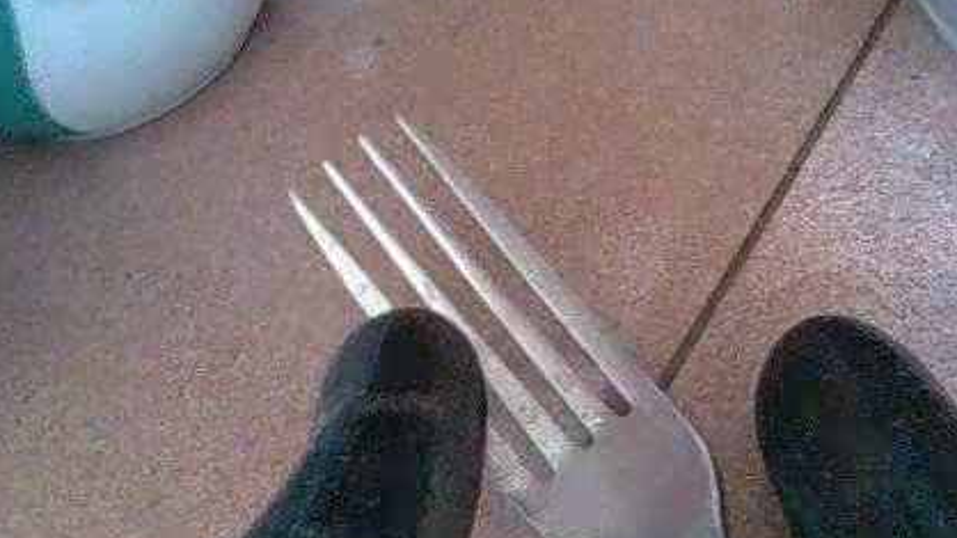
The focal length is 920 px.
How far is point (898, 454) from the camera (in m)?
0.076
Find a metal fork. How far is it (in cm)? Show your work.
Position in the image: (626, 507)
Edge pixels: (518, 505), (653, 385)
Size in pixels = √((653 − 518)² + (505 − 385)²) = 181 px
Physical size ≈ 2.2 cm
Distance from the camera = focal length × physical size / size in pixels = 920 × 2.2 / 181 = 11.2 cm
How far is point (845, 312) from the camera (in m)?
0.115
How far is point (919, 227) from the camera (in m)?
0.119
